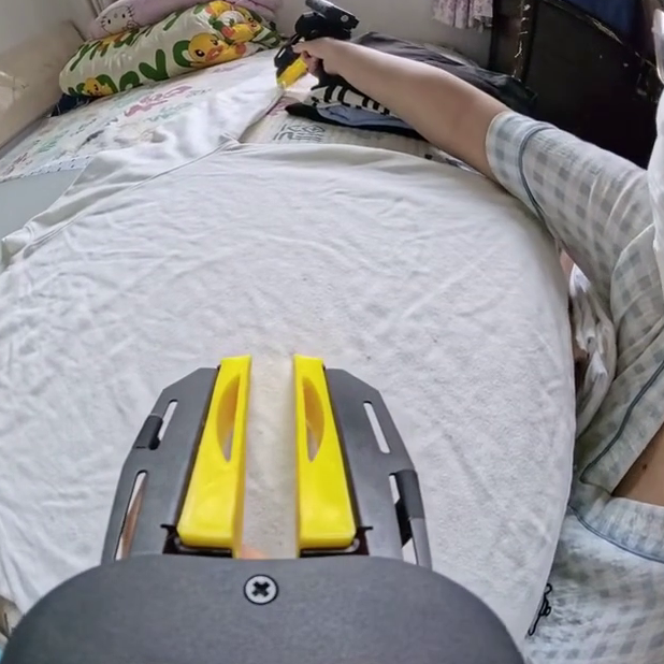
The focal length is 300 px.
Input: Of the two, the point at x=380, y=356 and the point at x=150, y=239, which is closest to the camera?
Output: point at x=380, y=356
Input: Of the two, the point at x=250, y=345 and the point at x=492, y=269, which is closest to the camera?
Output: point at x=250, y=345
Input: How far from the point at x=192, y=207 is the point at x=250, y=345 (inches)? A rough figure will do. Leave out the unit.
Output: 10
